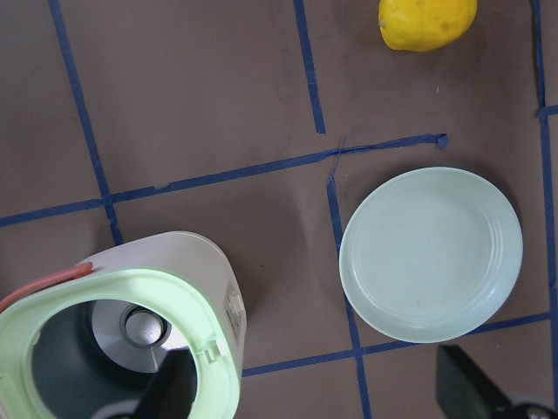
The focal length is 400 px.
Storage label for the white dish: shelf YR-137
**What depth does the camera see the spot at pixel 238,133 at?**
432 millimeters

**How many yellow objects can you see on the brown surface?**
Just one.

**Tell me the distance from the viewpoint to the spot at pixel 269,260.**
461 millimeters

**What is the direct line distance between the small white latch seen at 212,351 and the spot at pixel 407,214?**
257 millimeters

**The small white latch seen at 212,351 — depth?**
298 millimeters

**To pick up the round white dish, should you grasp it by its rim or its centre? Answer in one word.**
Rim

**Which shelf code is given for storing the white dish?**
The white dish goes on shelf YR-137.

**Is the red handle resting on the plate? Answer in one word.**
No

